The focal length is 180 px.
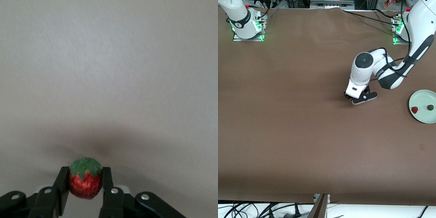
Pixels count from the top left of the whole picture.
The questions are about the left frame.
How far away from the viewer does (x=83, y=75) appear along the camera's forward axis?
174 millimetres

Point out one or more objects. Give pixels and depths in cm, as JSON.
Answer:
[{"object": "strawberry", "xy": [85, 183], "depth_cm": 13.2}]

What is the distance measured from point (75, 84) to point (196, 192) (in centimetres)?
16.9

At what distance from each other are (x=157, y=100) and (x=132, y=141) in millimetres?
49

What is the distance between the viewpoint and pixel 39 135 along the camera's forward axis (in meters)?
0.176

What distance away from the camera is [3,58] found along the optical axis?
169 millimetres

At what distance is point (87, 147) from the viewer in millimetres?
179

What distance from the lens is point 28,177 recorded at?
7.03 inches

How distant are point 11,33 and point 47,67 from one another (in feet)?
0.160

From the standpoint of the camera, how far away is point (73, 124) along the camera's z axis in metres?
0.177

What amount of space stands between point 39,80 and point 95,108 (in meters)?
0.063

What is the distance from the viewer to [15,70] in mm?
170

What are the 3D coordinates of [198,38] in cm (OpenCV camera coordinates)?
(8.7, -6.9, 17.8)

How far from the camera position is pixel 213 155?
7.37 inches

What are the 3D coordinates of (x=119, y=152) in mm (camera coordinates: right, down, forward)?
(11, 45, 182)
